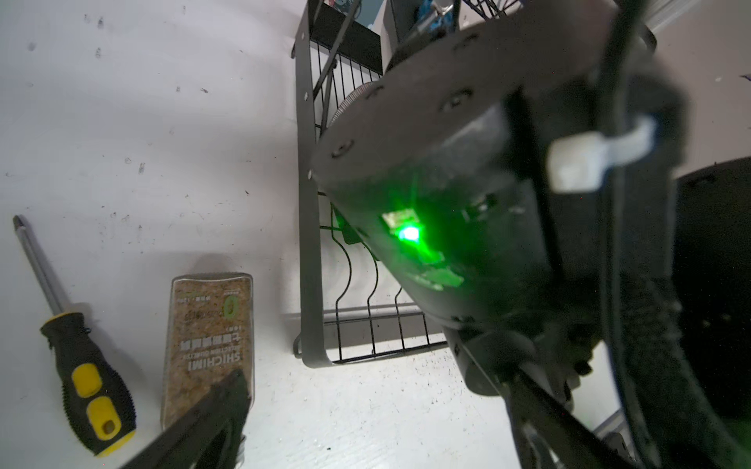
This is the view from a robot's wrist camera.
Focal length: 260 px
Measured at the fingertips, my distance to the screwdriver at (x=97, y=401) is 178 millimeters.
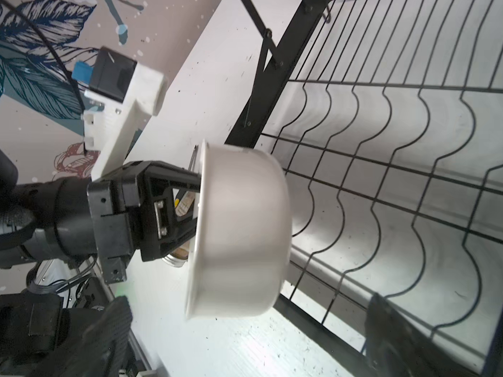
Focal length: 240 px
Measured at the fingertips, my distance to the plain white bowl at (x=240, y=250) is 29 millimeters.
